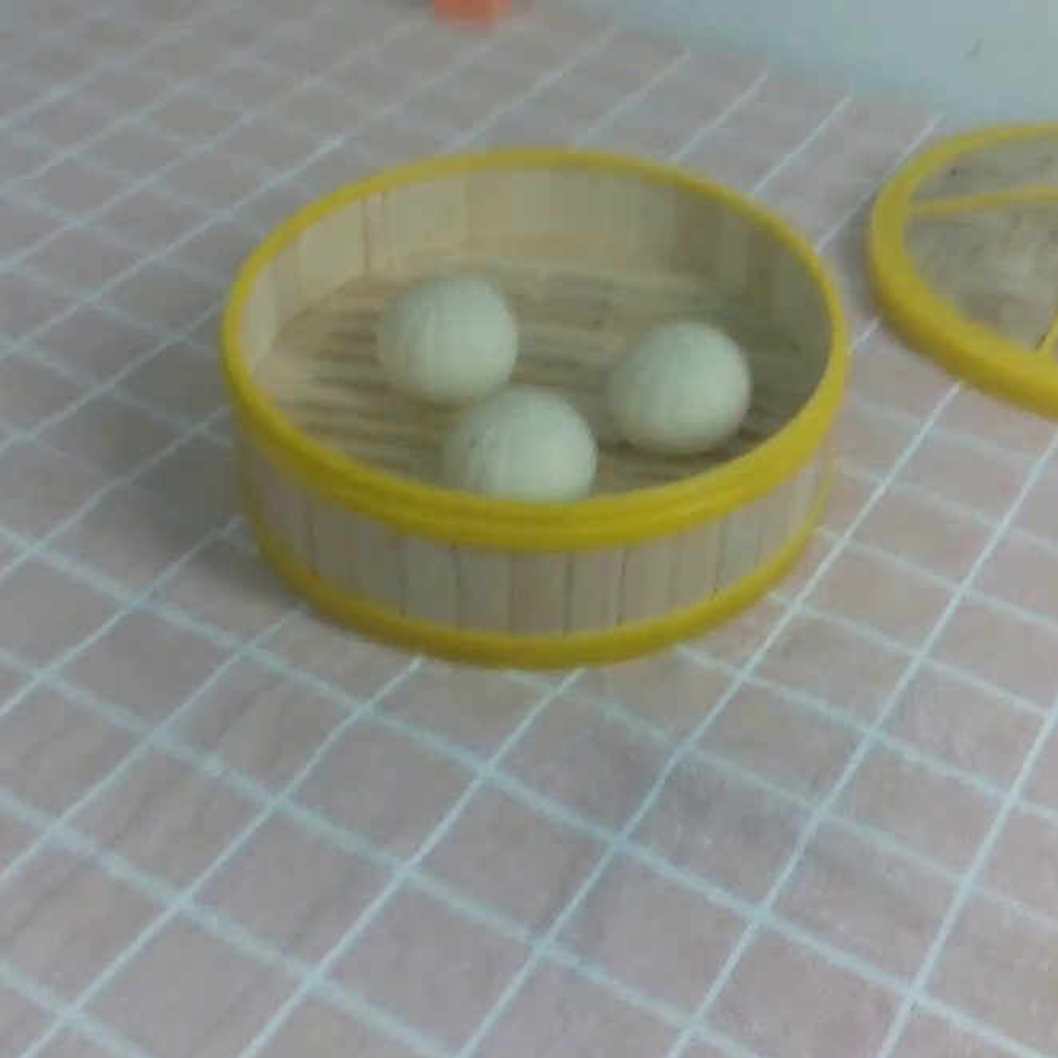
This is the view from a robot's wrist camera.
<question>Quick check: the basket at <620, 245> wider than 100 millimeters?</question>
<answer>yes</answer>
